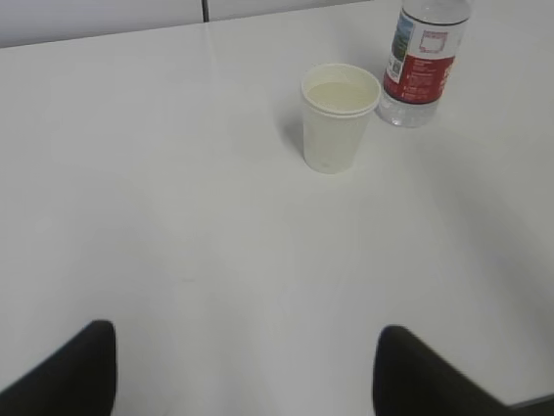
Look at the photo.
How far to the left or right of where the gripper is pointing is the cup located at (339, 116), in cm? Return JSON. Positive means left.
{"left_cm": -8.0}
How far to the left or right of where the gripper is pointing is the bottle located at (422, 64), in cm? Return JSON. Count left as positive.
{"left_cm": -17.3}
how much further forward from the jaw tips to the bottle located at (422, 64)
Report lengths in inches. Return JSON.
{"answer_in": 15.6}
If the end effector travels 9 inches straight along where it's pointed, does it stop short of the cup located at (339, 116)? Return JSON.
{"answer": true}
